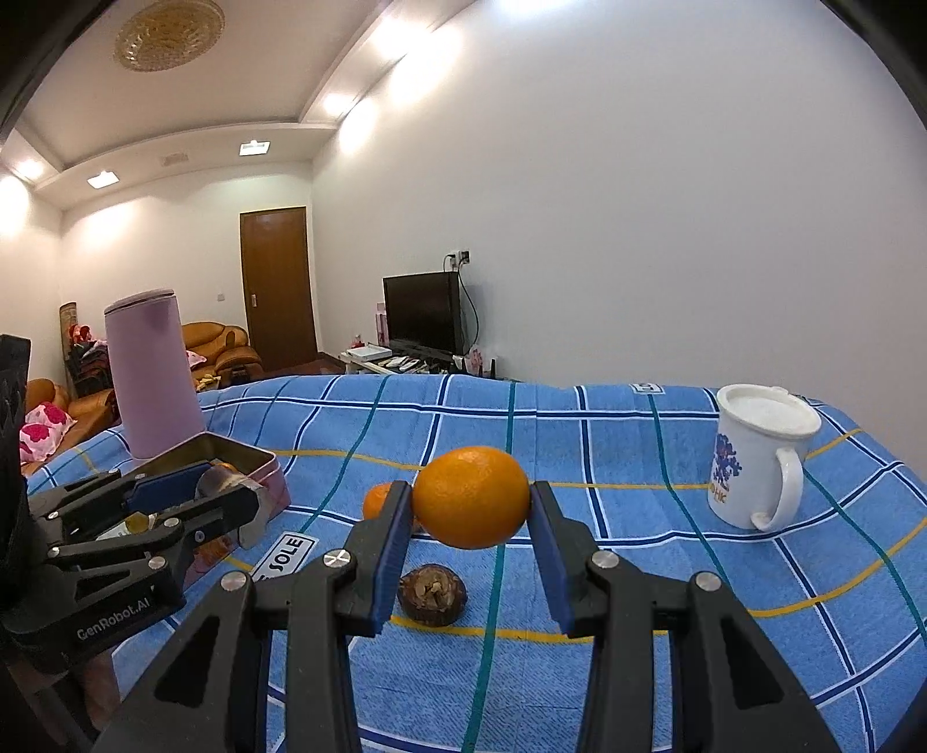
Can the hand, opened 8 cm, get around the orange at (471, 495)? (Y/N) Y.
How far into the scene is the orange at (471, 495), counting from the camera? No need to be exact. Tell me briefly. Roughly 10 cm from the viewpoint.
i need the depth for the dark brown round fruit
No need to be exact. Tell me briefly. About 17 cm from the camera.
